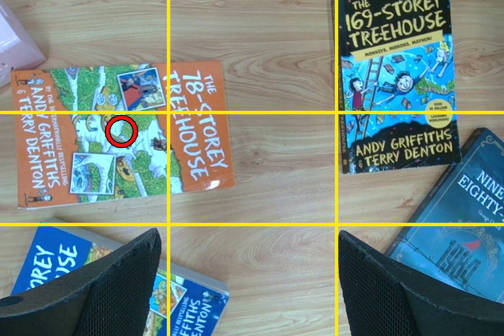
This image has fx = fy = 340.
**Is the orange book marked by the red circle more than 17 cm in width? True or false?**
False.

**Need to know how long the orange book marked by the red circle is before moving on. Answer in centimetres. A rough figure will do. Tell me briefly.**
Best guess, 20 cm.

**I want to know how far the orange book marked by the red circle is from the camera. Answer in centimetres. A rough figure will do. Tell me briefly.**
Close to 33 cm.

